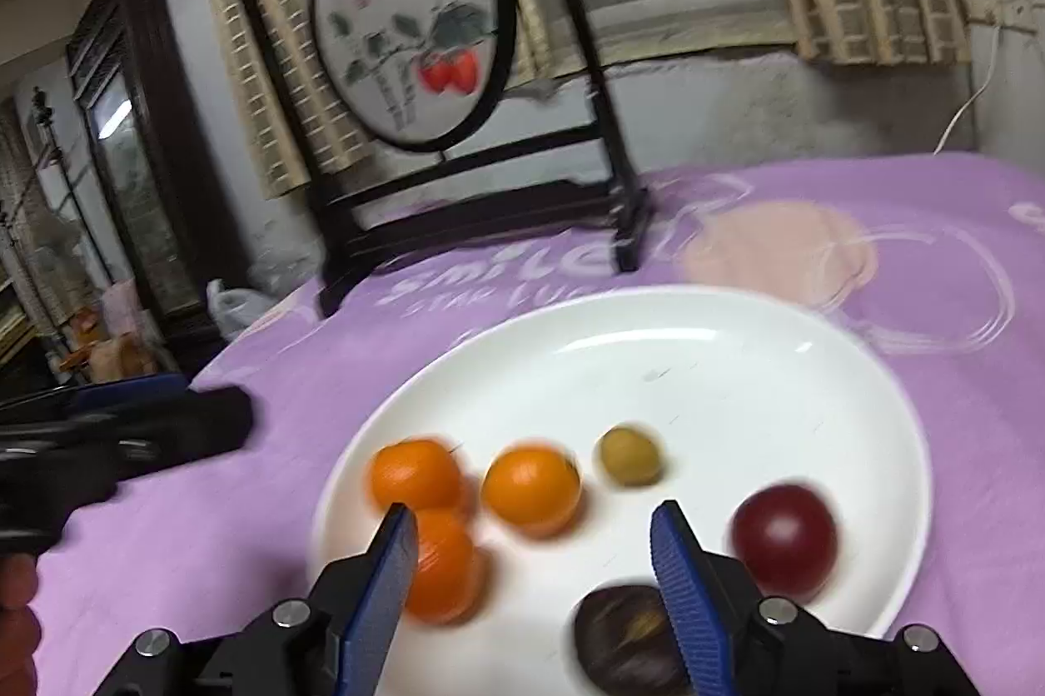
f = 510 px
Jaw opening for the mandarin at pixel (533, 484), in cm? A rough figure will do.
4 cm.

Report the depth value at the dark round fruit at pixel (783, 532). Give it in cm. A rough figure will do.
14 cm.

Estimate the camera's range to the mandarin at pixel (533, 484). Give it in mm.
188 mm.

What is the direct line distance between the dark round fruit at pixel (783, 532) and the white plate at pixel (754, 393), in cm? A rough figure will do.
11 cm.

